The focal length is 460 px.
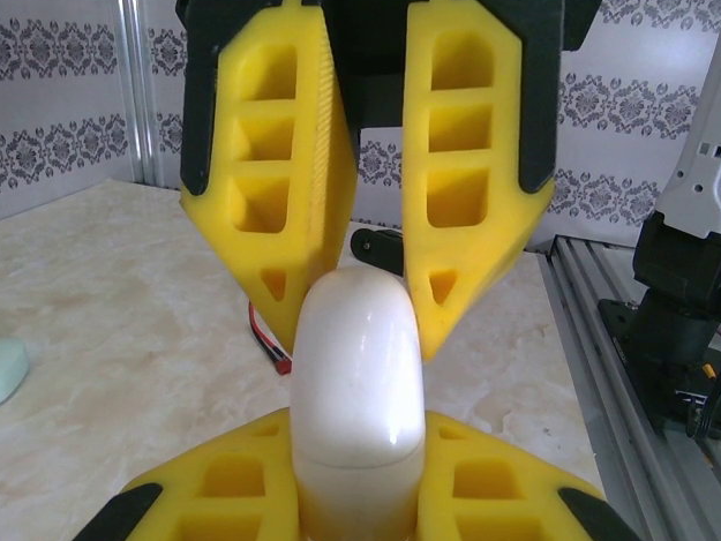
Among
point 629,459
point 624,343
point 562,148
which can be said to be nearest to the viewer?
point 629,459

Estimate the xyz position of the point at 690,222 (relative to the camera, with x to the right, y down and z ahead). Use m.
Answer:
(0.262, -0.038, 0.360)

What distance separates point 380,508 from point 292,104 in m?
0.069

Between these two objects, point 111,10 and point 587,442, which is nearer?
point 587,442

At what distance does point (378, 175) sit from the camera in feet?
2.475

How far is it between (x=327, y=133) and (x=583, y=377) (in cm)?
41.7

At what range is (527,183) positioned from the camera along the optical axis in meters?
0.077

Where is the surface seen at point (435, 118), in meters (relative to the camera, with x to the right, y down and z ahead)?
(0.013, -0.027, 0.081)

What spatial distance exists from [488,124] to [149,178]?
87.1 centimetres

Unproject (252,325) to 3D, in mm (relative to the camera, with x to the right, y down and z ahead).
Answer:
(-101, 51, 421)

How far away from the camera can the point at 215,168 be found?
8.5 cm

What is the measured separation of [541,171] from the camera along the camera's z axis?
0.077 m

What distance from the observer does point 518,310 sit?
507mm

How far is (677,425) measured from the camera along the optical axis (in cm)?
36.1

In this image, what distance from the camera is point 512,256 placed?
83 millimetres

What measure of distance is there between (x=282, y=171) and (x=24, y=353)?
1.185ft

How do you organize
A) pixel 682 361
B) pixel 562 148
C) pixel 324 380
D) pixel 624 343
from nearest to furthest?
pixel 324 380, pixel 682 361, pixel 624 343, pixel 562 148

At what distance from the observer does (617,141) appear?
0.652 m

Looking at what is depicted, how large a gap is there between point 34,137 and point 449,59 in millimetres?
721

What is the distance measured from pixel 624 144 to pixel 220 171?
716 mm

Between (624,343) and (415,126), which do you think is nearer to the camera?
(415,126)

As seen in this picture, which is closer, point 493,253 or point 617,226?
point 493,253

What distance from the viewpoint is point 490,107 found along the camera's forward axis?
0.079m
